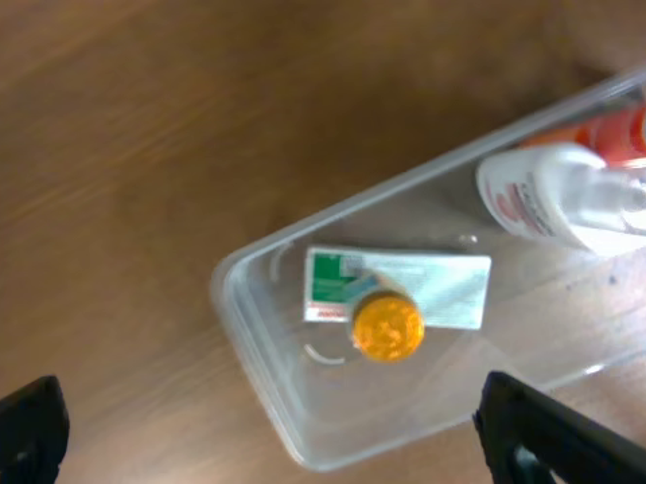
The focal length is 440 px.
### Is the white bottle at <569, 202> on the gripper's right or left side?
Right for the white bottle at <569, 202>.

### After going 20 cm forward, am I still short of the white bottle at <569, 202>? Return a boolean.
False

